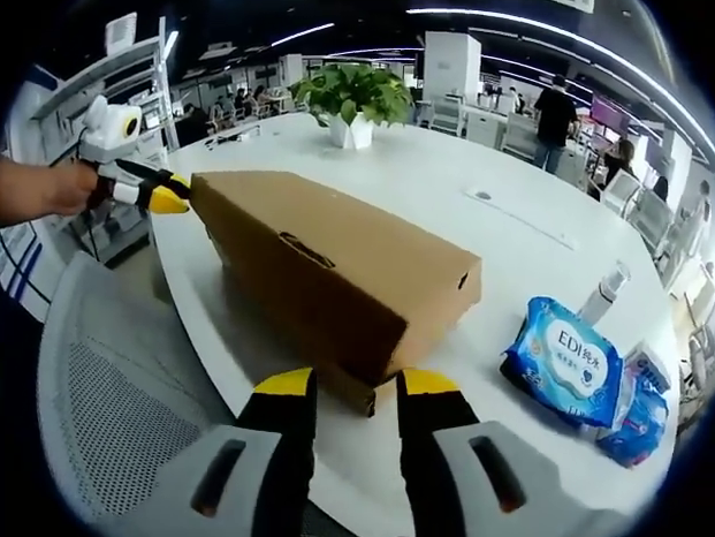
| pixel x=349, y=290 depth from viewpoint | 0.101 m |
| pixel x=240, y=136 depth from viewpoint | 0.942 m |
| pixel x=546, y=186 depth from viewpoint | 0.605 m |
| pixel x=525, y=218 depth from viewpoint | 0.435 m |
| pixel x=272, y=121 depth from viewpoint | 1.321 m |
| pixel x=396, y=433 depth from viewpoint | 0.174 m |
